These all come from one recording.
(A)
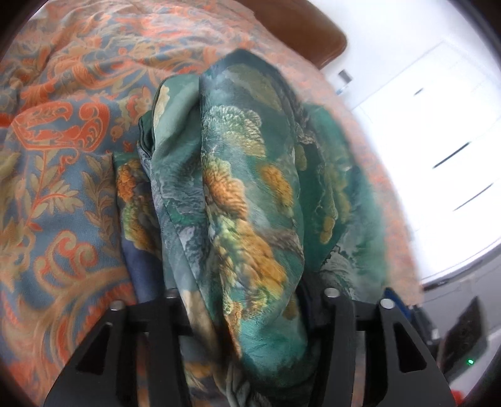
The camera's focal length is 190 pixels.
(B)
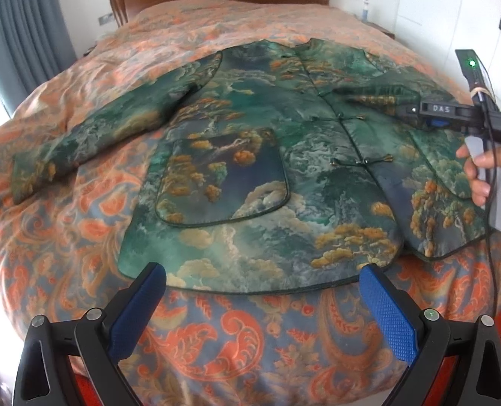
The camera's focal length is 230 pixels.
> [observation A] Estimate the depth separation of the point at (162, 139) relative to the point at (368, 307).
2.6 centimetres
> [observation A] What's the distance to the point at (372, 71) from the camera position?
135.5 centimetres
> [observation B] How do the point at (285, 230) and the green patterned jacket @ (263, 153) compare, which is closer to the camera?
the point at (285, 230)
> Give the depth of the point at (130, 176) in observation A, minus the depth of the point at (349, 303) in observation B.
-6.7 centimetres
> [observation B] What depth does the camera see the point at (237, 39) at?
59.8 centimetres
